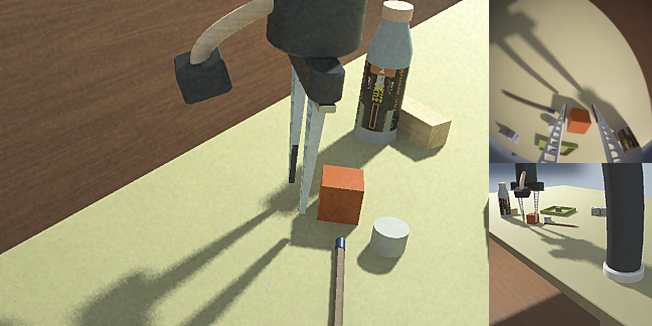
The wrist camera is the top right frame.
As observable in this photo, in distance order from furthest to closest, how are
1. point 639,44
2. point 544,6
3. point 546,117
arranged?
1. point 639,44
2. point 546,117
3. point 544,6

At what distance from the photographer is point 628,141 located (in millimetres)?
122

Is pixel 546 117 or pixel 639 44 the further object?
pixel 639 44

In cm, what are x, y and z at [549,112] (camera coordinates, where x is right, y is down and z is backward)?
(-4.2, 6.4, -15.2)

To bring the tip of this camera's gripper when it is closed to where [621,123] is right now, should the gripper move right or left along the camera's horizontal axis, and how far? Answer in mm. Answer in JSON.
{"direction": "right", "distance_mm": 135}

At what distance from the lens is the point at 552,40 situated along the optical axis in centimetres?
11.3

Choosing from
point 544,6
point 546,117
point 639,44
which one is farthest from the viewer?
point 639,44

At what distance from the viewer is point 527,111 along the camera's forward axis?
0.166 metres

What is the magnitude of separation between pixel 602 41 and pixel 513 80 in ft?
0.614

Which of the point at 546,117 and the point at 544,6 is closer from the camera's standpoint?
the point at 544,6

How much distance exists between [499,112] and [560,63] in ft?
0.893

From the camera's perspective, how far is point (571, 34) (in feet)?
0.358

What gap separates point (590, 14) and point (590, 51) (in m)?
0.067

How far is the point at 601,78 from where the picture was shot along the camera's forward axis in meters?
0.132

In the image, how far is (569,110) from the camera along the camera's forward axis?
0.520ft

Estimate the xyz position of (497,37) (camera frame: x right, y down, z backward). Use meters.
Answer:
(-0.164, -0.098, -0.105)

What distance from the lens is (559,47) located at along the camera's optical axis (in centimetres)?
11.7

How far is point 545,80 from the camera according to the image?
0.449 ft

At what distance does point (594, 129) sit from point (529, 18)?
0.292m

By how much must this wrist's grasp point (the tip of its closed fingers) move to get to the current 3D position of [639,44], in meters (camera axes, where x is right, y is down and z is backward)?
(0.486, -0.309, -0.249)

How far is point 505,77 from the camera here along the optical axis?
0.137m

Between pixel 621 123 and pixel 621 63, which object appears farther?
pixel 621 123

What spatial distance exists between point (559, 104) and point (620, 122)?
0.179 m

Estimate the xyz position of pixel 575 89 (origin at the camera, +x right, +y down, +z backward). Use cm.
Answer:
(0.9, 1.5, -14.1)

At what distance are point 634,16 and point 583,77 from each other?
0.500 m

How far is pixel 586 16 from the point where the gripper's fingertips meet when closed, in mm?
151

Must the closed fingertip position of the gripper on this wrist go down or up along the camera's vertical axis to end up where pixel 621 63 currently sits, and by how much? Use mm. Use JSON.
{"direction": "up", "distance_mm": 73}
